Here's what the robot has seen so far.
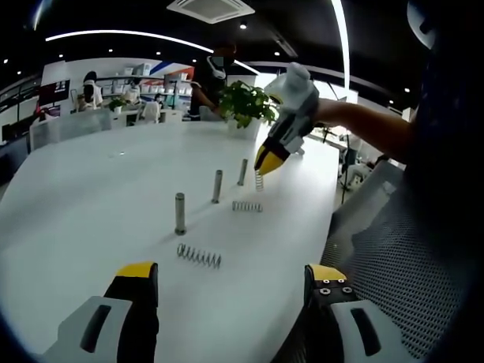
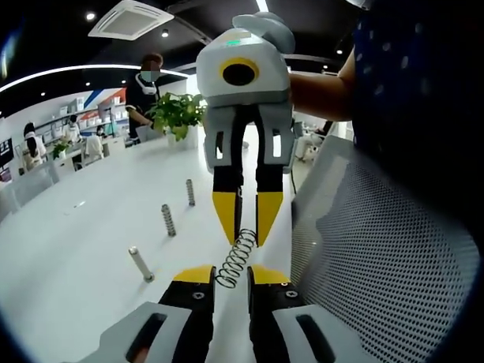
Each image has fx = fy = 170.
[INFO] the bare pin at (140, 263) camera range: 16 cm
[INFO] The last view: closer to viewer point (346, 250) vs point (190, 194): Point (346, 250)
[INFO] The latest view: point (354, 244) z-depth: 15 cm
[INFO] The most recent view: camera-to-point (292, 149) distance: 14 cm
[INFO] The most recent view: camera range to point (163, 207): 24 cm
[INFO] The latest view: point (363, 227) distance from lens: 15 cm
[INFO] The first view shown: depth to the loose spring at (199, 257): 18 cm
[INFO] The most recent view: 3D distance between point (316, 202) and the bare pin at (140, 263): 29 cm
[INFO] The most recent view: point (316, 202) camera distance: 28 cm
